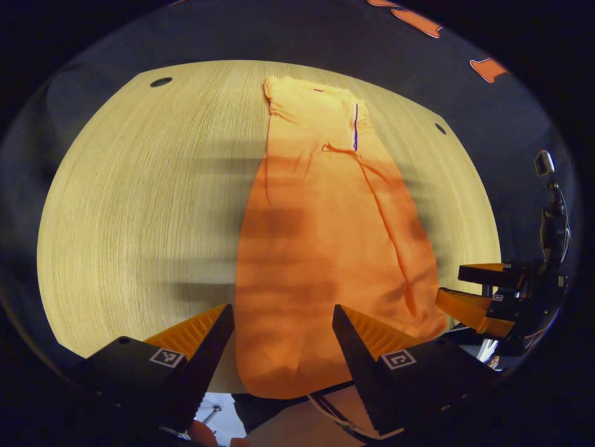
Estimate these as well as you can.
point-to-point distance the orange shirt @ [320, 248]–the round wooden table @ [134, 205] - 9.6 inches.
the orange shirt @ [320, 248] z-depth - 9.0 inches.
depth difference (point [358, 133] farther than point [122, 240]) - 6.3 inches.
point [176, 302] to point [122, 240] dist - 4.4 inches.
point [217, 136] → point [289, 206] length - 6.6 inches.
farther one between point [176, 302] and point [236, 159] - Point [236, 159].
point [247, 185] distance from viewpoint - 9.5 inches.
